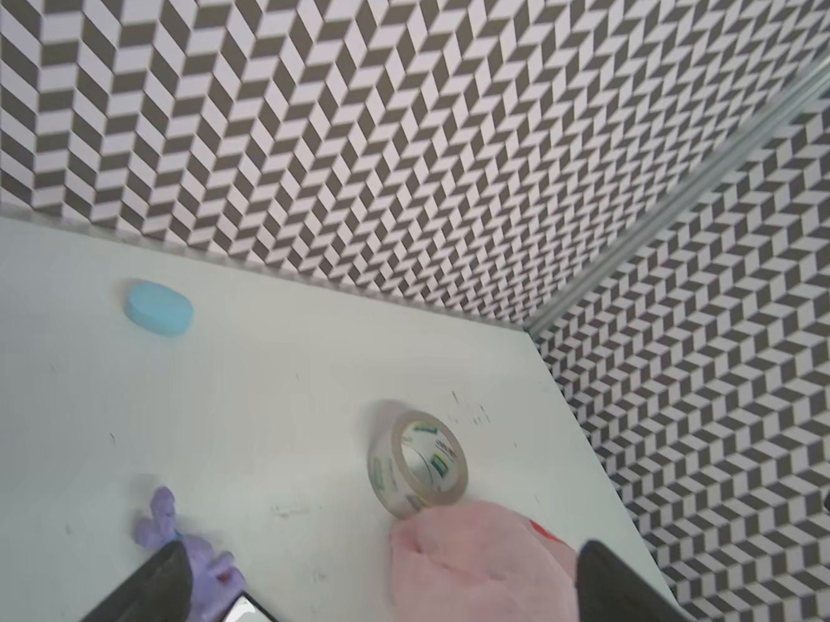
the light blue blob at x=156, y=308 to the plastic bag at x=485, y=602 straight line ... 0.363 m
the light blue blob_width ... 0.042 m
the plastic bag depth ... 0.316 m
the light blue blob distance from viewpoint ... 0.394 m
